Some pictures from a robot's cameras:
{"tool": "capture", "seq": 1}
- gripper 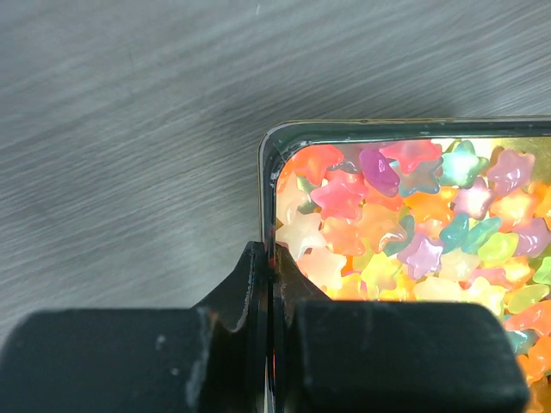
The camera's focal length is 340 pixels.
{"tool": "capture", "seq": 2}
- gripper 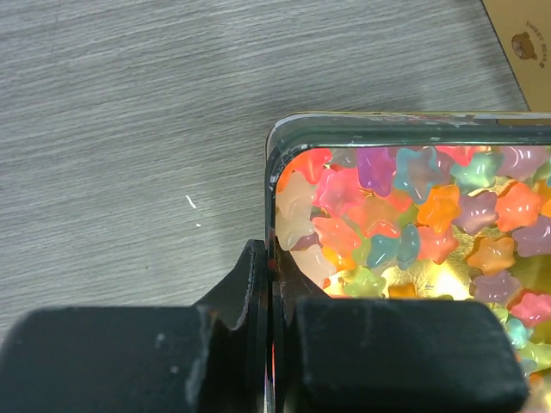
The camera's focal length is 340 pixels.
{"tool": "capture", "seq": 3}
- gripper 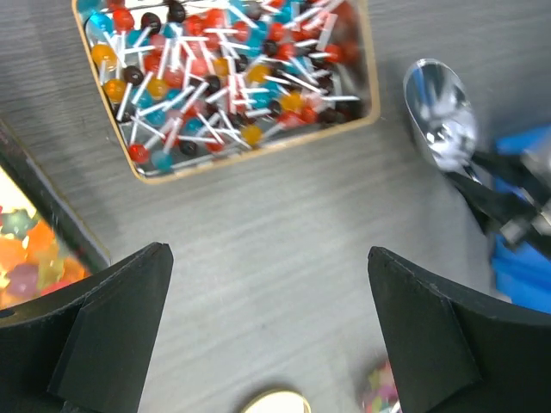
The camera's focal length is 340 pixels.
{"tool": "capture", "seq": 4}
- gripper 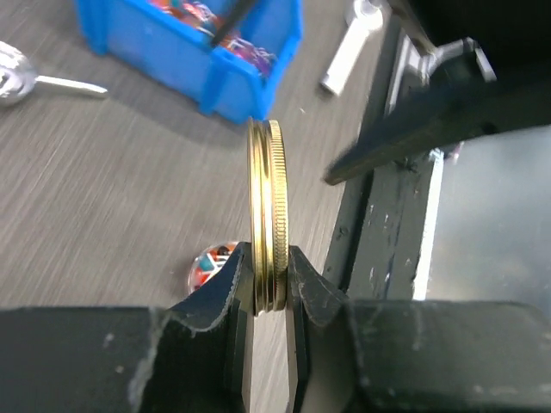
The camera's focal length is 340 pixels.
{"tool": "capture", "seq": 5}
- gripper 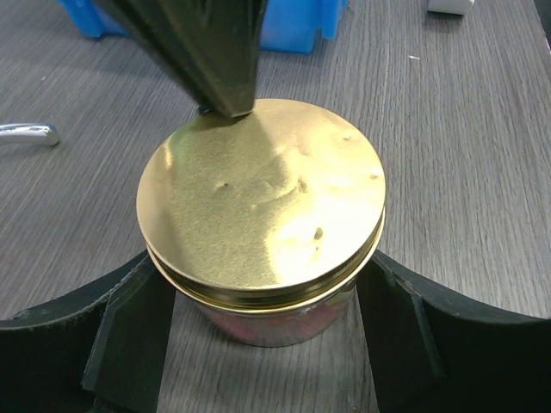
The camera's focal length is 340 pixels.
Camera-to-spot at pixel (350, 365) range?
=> Around 14.0 cm.
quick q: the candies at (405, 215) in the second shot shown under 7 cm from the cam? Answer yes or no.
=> No
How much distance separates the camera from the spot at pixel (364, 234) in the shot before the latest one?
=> Around 47.6 cm.
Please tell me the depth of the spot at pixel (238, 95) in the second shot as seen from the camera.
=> About 22.3 cm.
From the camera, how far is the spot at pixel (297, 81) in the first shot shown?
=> Depth: 19.5 cm.
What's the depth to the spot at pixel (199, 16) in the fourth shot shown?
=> Maybe 42.9 cm.
